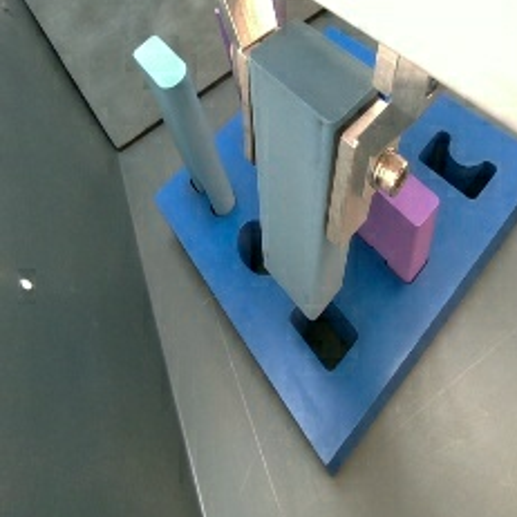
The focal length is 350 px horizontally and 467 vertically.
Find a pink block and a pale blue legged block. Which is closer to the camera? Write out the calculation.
Pink block: pixel (401, 227), depth ~ 21.2 cm
Pale blue legged block: pixel (305, 88), depth ~ 11.8 cm
Depths: 11.8 < 21.2
Answer: pale blue legged block
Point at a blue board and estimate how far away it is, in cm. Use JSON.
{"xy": [395, 321], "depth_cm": 23.3}
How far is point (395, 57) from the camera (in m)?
0.094
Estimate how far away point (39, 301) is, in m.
0.233
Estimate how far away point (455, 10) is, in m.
0.066
